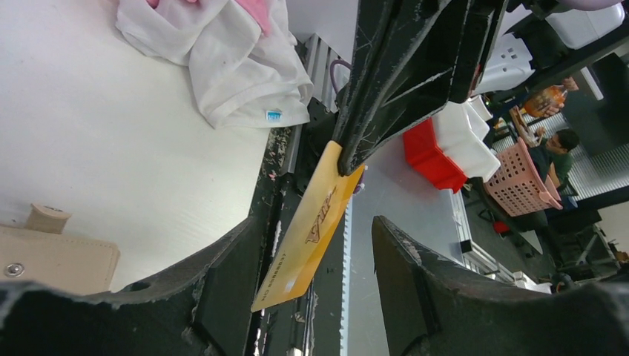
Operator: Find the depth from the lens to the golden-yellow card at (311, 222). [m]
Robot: Somewhere near 0.158 m.
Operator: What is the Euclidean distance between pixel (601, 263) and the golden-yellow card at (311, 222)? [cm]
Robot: That's roughly 417.3 cm.
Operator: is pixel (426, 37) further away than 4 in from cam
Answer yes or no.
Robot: yes
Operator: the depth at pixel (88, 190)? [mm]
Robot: It's 258 mm away.
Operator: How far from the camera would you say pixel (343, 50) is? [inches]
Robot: Roughly 28.1 in from the viewpoint.
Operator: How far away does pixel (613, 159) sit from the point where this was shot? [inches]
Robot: Depth: 118.4 in.
